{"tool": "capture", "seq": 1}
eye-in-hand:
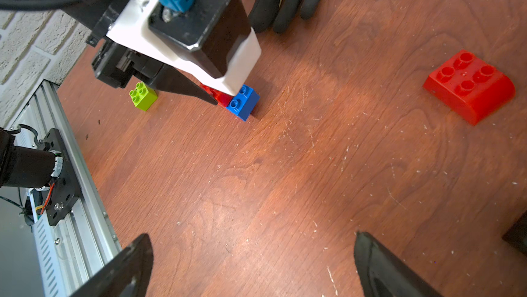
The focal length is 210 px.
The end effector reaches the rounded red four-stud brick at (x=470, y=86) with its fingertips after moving six inches right, two inches up and four inches forward.
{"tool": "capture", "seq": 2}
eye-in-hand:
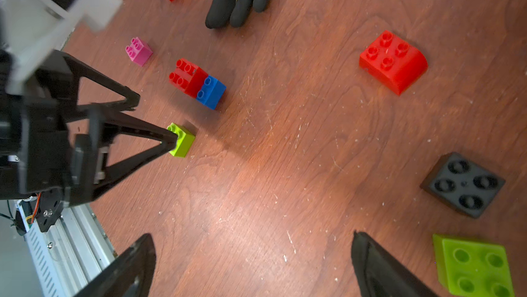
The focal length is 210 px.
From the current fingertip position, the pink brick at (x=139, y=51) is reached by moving eight inches left, two inches up and eleven inches forward.
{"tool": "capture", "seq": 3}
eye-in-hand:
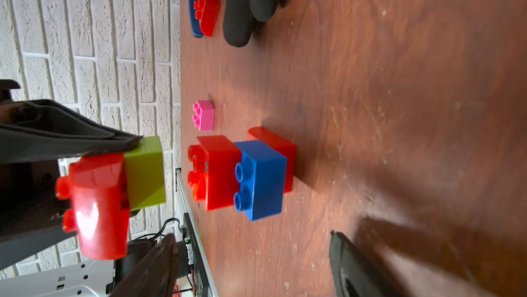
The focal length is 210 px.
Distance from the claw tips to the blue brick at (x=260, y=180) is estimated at one inch.
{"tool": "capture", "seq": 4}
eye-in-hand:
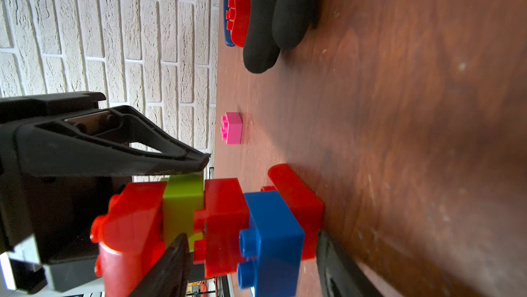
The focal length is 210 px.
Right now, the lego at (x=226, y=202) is one inch from the gripper tips.
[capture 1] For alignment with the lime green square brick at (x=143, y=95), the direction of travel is left.
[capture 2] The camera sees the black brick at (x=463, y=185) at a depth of six inches.
